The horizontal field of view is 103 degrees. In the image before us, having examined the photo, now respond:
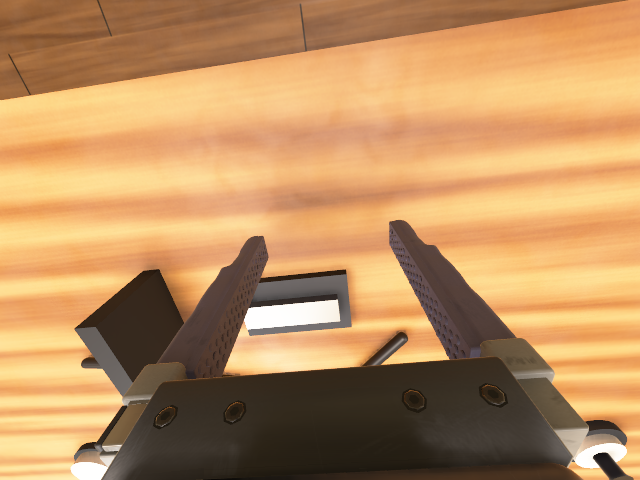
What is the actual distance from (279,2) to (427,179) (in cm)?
83.8

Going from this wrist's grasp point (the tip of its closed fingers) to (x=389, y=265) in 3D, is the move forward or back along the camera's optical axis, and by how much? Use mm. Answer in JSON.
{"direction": "forward", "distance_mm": 54}

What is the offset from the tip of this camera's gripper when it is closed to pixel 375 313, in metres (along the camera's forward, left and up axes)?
(0.077, -0.049, -0.071)

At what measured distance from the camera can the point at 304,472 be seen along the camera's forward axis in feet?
0.141

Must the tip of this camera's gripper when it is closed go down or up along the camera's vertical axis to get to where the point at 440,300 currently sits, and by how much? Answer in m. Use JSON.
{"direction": "down", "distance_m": 0.022}

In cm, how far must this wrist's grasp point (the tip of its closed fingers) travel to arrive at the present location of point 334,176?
5.3

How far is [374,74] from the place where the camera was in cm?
16.2

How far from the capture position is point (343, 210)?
0.201 meters

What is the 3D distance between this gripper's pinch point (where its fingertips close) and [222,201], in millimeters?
92

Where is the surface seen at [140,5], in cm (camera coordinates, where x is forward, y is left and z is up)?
(72.4, 51.0, 66.6)

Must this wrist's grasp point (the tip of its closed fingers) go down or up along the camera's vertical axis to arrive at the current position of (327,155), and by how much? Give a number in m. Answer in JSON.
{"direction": "up", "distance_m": 0.061}

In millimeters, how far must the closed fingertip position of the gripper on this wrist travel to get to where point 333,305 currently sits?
77

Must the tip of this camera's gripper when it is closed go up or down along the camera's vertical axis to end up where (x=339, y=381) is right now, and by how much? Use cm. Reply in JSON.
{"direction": "down", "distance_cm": 3.1}

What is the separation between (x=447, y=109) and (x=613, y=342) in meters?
0.298

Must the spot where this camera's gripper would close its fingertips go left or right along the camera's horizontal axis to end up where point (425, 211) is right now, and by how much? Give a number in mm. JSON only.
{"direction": "right", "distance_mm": 79}

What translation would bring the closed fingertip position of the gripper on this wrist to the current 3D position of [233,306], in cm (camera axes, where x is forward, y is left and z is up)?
(-5.8, 4.2, -2.9)

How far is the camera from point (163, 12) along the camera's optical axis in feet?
2.394

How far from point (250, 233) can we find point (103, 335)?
11.8cm

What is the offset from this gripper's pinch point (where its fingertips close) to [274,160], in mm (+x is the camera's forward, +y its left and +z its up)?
(18, 38, 58)

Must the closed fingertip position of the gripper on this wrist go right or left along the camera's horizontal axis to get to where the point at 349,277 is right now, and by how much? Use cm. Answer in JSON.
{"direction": "right", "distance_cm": 2.2}
